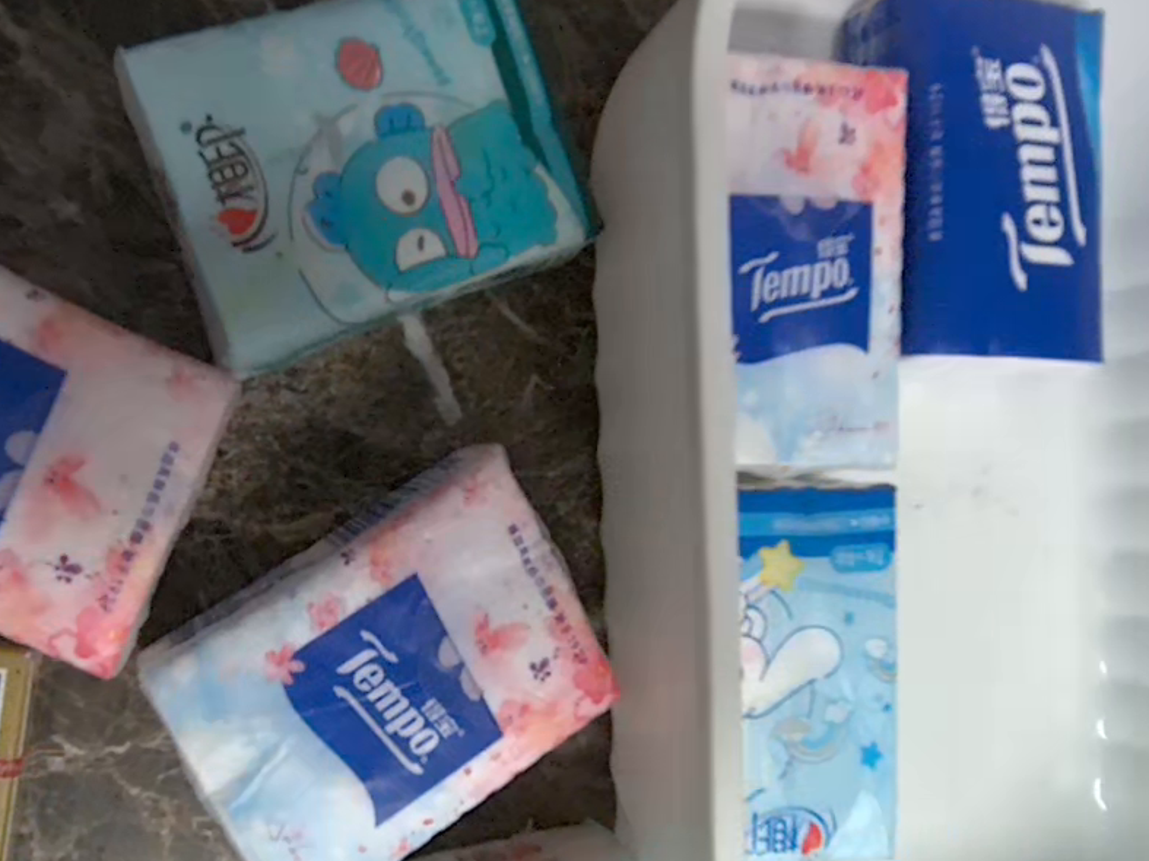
how far away is the blue pack at (816, 536) from the camera in this shot
I'd say 7.6 inches.

how far away is the teal pack at (349, 127) from the camera in this shot
I'd say 6.6 inches.

Would you mind estimating how wide the teal pack at (349, 127) is?
2.7 inches wide.

